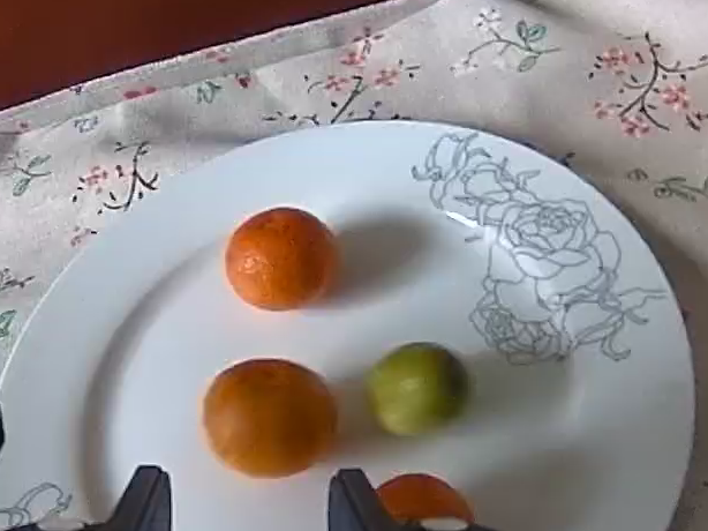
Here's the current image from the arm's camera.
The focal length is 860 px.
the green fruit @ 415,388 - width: 0.026 meters
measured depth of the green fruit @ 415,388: 0.209 meters
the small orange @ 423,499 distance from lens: 0.187 meters
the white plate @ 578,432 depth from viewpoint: 0.207 meters
